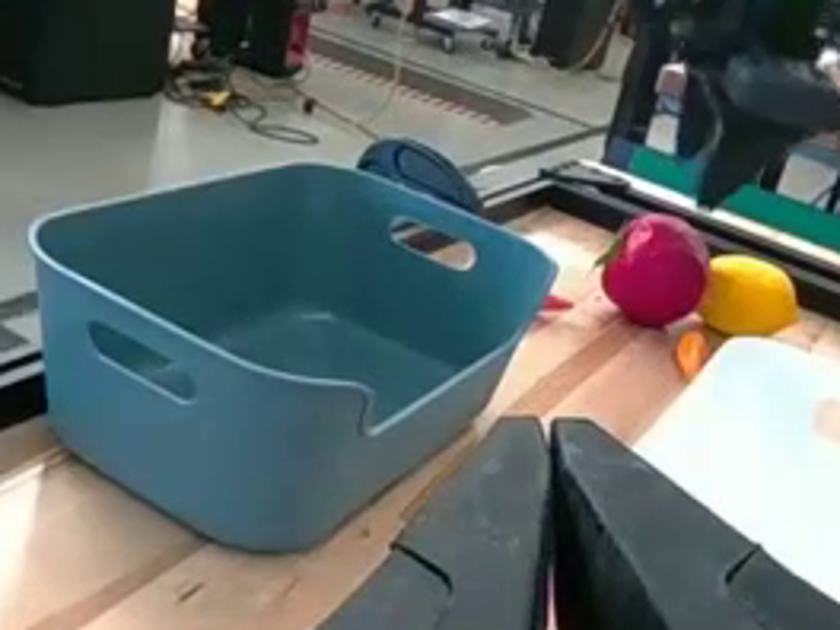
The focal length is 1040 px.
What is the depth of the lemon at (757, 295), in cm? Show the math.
Real size ≈ 5.6 cm
Edge pixels: (704, 295), (793, 295)
Size in the image = 793 - 704 = 89 px
Depth = focal length × real size / size in the image = 1040 × 5.6 / 89 = 65.4 cm
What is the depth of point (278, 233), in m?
0.497
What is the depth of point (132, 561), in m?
0.338
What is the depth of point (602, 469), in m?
0.090
